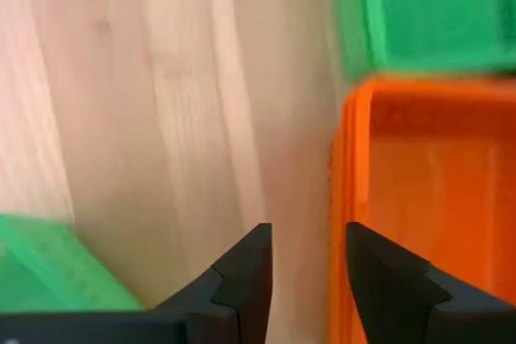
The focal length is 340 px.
How far are the pincers' tips from the green basket at x=17, y=273, in cm? Use a full sentence.
Answer:
From the fingertips, the distance to the green basket at x=17, y=273 comes to 15.3 centimeters.
the orange basket at x=472, y=160 relative to the jaws, all three axes please
Measure in cm. Use a full sentence.
Answer:
The TCP reaches the orange basket at x=472, y=160 after a tool-frame translation of 9.8 centimeters right, 0.2 centimeters up and 8.8 centimeters forward.
